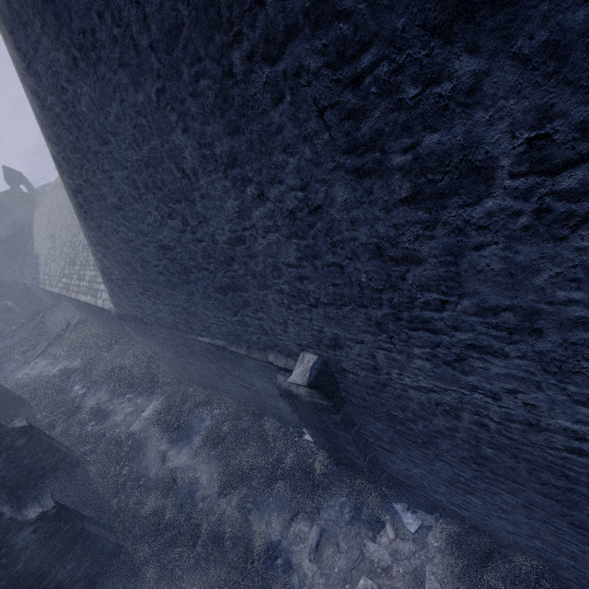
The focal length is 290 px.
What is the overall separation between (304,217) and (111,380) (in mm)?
12618

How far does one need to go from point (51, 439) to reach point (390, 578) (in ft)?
31.8

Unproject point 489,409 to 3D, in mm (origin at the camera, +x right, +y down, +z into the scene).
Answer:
(1663, 979, 2516)

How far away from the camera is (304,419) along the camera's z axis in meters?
5.27

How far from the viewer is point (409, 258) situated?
204 centimetres

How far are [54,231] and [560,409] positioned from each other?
28613 millimetres

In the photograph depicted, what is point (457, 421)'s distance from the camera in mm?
2932

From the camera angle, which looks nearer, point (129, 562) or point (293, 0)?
point (293, 0)

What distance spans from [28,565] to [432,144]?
26.9 feet

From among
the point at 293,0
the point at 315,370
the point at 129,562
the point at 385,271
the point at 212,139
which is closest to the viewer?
the point at 293,0

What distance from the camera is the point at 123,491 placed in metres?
7.15

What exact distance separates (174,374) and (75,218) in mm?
13993

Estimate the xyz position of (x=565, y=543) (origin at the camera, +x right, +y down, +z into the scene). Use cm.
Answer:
(288, 265, 313)

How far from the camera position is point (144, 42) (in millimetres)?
2289

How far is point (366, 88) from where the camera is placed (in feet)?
5.04

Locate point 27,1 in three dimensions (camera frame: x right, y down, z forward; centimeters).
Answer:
(-255, -279, 281)

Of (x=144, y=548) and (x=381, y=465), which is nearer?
(x=381, y=465)

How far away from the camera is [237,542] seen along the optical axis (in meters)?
5.27

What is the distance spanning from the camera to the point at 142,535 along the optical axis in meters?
6.14

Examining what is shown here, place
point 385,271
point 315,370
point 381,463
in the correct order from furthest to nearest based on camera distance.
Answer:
point 381,463, point 315,370, point 385,271

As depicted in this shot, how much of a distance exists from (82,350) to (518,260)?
63.1 ft

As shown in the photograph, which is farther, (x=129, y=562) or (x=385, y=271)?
(x=129, y=562)

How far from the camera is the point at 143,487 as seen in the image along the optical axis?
7.33m
